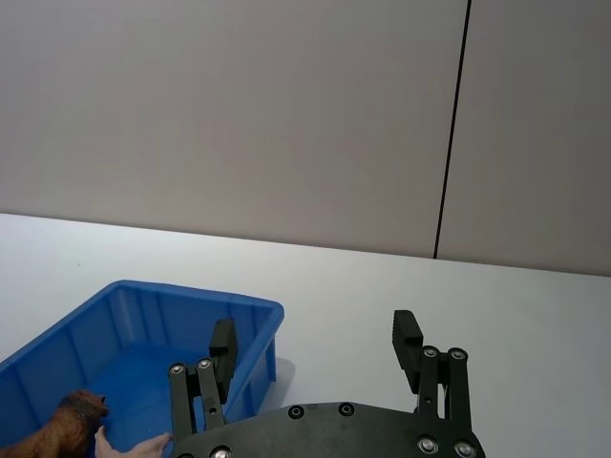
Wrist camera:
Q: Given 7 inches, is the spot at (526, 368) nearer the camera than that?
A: No.
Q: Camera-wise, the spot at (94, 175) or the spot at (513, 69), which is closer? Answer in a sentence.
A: That's the spot at (513, 69).
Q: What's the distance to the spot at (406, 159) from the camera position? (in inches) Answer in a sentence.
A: Its depth is about 20.2 inches.
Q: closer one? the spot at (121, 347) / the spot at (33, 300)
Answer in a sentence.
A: The spot at (121, 347) is closest.
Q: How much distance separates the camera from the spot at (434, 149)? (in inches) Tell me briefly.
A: 19.6 inches or so.
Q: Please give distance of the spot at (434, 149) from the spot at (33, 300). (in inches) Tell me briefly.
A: About 21.8 inches apart.
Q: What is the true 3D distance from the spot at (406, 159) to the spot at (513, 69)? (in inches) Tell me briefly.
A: 6.3 inches
